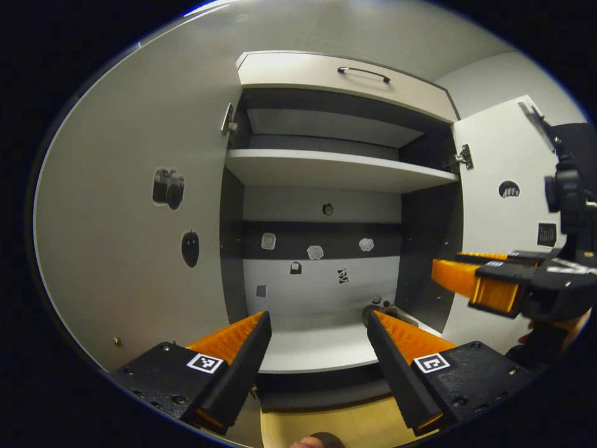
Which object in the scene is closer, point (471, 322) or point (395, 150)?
point (471, 322)

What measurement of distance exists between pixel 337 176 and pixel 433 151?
284 mm

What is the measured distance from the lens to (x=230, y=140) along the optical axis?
29.6cm

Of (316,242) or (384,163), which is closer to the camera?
(384,163)

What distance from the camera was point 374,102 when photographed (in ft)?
0.981

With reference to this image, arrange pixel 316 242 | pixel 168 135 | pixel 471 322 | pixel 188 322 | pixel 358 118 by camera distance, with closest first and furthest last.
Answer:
pixel 168 135
pixel 188 322
pixel 471 322
pixel 358 118
pixel 316 242

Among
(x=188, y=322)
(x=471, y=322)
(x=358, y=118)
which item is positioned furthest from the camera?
(x=358, y=118)

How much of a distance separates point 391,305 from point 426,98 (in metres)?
0.709

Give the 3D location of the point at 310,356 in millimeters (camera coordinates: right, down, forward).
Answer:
(19, 367, 383)

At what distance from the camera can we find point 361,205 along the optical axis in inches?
21.75

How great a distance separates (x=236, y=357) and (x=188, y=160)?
190 mm

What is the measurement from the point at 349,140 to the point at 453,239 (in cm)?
43.2

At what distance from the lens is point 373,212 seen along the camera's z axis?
555mm

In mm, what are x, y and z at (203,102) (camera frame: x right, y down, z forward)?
(-110, -149, 161)

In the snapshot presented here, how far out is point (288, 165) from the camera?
13.29 inches

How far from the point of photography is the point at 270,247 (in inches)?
21.45

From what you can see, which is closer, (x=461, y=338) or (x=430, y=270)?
(x=461, y=338)

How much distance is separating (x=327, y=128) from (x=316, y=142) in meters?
0.080

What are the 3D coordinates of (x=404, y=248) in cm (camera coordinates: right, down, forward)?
(32.7, 8.7, 55.0)

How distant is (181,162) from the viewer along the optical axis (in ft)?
0.501

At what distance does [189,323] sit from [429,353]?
0.663 ft

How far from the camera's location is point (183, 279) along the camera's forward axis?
0.527ft

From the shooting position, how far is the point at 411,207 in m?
0.517
